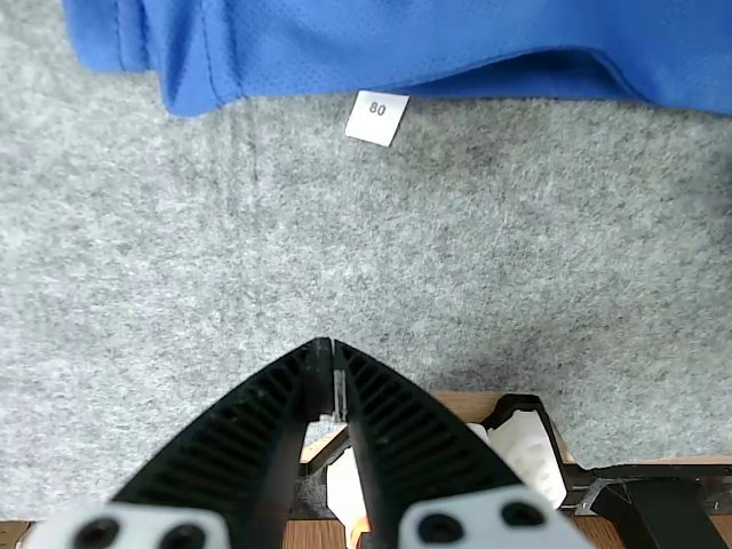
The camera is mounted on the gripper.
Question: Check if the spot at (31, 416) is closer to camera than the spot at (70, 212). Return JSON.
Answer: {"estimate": false}

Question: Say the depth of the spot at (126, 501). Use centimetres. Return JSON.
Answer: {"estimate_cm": 7.8}

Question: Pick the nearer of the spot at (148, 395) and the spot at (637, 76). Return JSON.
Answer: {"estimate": "spot at (637, 76)"}

